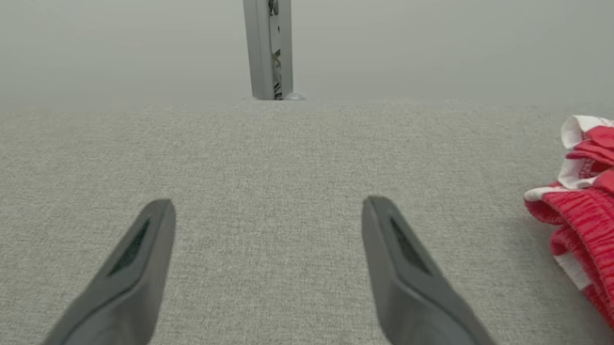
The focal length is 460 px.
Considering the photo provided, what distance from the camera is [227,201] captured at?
284 mm

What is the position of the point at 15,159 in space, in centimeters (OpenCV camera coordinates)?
(-22.1, -1.0, 33.1)

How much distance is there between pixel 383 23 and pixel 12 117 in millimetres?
496

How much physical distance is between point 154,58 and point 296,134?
0.431 m

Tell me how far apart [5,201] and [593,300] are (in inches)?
13.13

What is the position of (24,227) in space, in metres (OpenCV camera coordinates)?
(-0.168, 0.033, 0.261)

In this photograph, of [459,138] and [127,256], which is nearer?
[127,256]

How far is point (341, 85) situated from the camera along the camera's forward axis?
28.92 inches

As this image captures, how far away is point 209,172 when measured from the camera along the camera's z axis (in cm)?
31.2

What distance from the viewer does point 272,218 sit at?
270 millimetres

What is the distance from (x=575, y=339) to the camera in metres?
0.209

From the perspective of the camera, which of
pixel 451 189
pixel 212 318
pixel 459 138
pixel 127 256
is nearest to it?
pixel 127 256

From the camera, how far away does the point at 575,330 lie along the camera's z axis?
213 mm

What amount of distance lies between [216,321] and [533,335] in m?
0.139

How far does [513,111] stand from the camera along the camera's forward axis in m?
0.413

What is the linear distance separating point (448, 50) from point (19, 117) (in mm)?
567

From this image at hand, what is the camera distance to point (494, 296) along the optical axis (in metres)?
0.227

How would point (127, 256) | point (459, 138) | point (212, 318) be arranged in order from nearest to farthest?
1. point (127, 256)
2. point (212, 318)
3. point (459, 138)

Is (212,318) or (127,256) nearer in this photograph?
(127,256)

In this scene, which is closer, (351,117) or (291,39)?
(351,117)

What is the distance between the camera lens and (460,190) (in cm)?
29.7

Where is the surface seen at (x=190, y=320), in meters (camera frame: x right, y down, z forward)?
(-0.054, 0.068, 0.210)

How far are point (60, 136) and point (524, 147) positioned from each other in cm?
35.7
